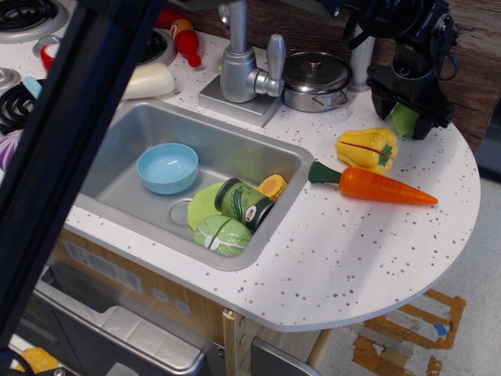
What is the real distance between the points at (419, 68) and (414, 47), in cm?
2.6
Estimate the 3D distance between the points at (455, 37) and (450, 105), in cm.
7.2
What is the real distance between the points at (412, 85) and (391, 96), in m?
0.054
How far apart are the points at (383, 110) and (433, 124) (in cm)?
6.5
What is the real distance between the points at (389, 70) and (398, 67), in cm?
5.6
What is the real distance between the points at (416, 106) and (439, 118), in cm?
2.7
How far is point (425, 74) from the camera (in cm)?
45.0
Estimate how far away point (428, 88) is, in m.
0.494
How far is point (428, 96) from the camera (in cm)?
49.1
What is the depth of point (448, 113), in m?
0.478
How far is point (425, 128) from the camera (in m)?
0.508
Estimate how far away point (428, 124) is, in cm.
49.7
